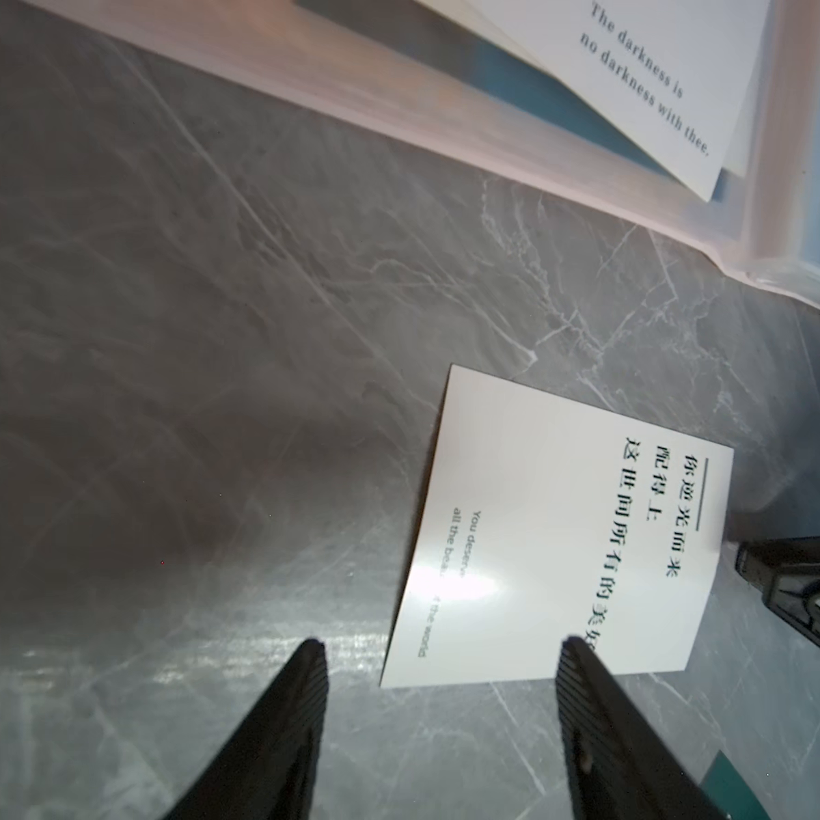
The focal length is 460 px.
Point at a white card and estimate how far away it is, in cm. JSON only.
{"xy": [572, 522], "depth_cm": 16.4}
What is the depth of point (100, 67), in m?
0.095
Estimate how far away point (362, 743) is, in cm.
13.6
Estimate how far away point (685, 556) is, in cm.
19.3
